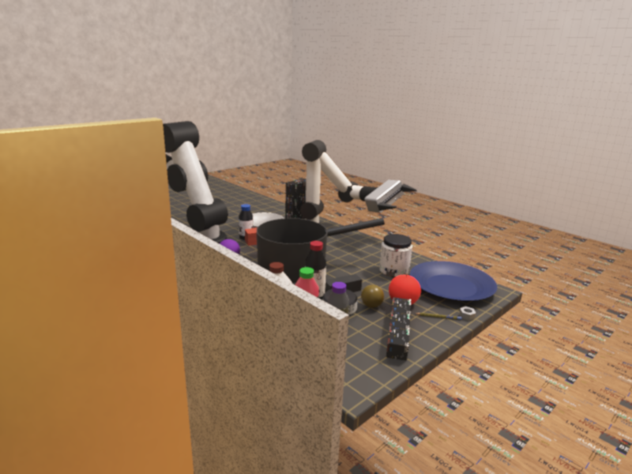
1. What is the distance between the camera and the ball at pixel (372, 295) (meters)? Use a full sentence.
Relative to the camera, the ball at pixel (372, 295) sits at a depth of 1.099m.
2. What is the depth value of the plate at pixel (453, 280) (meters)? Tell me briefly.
The scene depth at the plate at pixel (453, 280) is 1.274m.
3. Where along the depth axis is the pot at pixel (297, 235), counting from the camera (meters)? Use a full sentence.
The camera sees the pot at pixel (297, 235) at a depth of 1.391m.
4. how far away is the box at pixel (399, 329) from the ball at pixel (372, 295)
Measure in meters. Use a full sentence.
The ball at pixel (372, 295) and the box at pixel (399, 329) are 0.139m apart.
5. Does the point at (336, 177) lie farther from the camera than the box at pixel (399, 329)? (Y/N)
Y
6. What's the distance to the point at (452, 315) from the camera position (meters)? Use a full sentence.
The distance from the camera to the point at (452, 315) is 1.111m.
